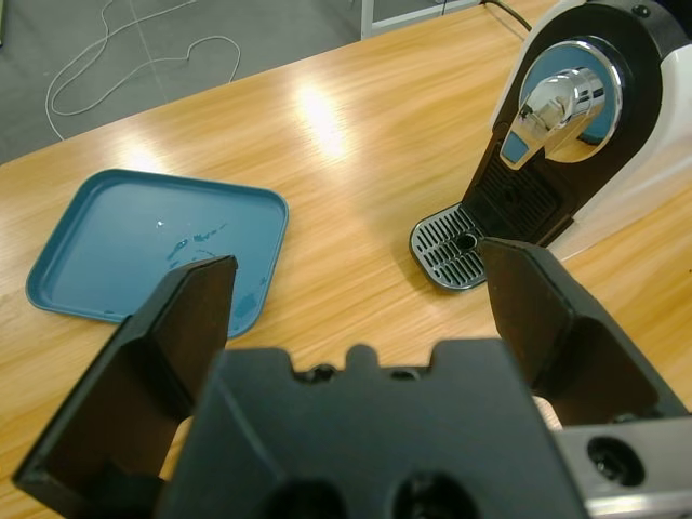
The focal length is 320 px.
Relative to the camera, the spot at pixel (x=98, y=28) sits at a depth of 1.718 meters.
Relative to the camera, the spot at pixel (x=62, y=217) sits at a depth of 0.337 meters.
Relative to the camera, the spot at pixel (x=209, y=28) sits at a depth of 1.681 meters.
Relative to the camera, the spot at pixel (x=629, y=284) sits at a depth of 0.323 meters.
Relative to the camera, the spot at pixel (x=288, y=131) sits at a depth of 0.403 meters.
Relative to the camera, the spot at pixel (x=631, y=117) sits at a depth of 0.160 meters.
